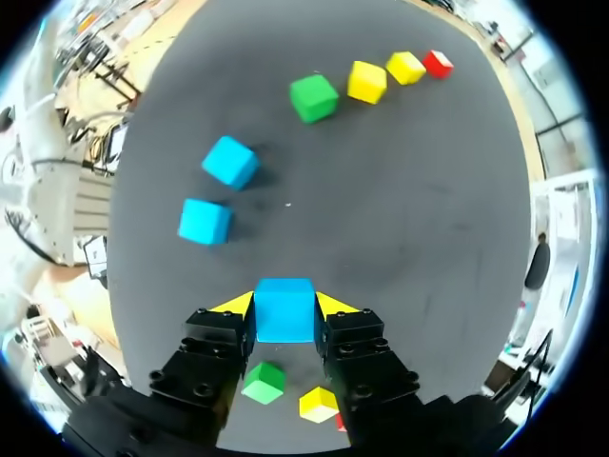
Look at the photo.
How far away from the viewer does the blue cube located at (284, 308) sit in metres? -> 0.095 m
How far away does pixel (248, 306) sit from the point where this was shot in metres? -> 0.090 m
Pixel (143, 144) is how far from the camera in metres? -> 0.177 m
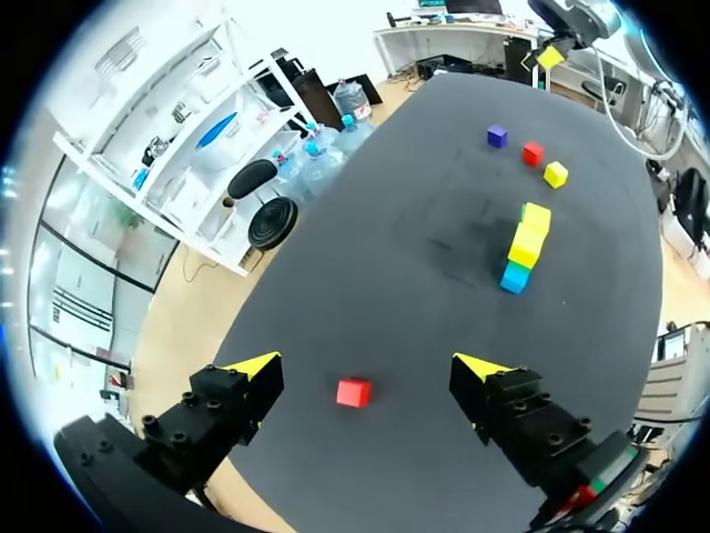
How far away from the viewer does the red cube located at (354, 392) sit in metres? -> 0.249 m
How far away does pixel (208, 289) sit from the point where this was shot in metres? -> 1.715 m
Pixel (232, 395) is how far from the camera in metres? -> 0.061 m
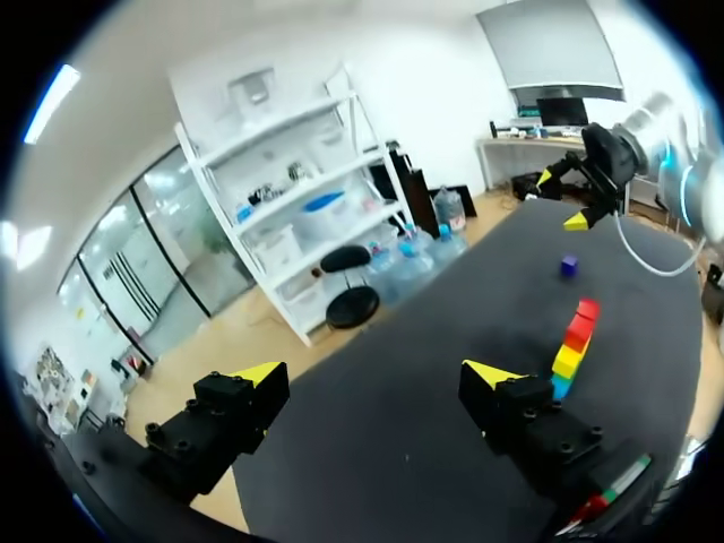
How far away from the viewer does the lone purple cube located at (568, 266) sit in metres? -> 0.378 m
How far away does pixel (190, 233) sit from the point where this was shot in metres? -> 2.392 m
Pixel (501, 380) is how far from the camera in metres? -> 0.076 m
